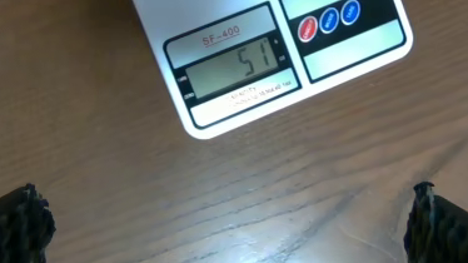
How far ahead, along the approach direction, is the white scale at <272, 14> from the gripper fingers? 16.4 cm.
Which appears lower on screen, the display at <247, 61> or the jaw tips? The jaw tips.
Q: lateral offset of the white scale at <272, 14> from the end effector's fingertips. 2.5 cm to the right.
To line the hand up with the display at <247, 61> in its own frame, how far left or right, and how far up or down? 1.0 cm to the right and 2.8 cm down.
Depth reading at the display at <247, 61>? 24.1 cm.
